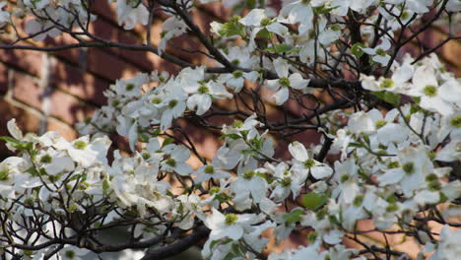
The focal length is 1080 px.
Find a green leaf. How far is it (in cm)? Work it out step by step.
Position in the image: (388, 97)
Edge pixels: (371, 93), (399, 100)
Span in pixels = √((399 − 371)² + (100 − 93)²) = 29 px
Physical span ≈ 4.4 cm
Distance = focal length × physical span / span in pixels = 1080 × 4.4 / 29 = 163.9 cm
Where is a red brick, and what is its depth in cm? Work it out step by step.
Position in the image: (56, 99)
Edge pixels: (13, 85), (87, 115)
Span in pixels = √((87 − 13)² + (115 − 85)²) = 80 px
Physical span ≈ 19.0 cm
Distance = focal length × physical span / span in pixels = 1080 × 19.0 / 80 = 256.5 cm
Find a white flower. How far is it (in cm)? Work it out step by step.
Position in the image: (409, 169)
Edge pixels: (380, 185), (427, 154)
Span in pixels = √((427 − 380)² + (185 − 154)²) = 56 px
Physical span ≈ 8.2 cm
Distance = focal length × physical span / span in pixels = 1080 × 8.2 / 56 = 158.1 cm
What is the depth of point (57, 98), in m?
2.579
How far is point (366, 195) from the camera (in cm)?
158.7
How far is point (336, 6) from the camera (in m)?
1.890
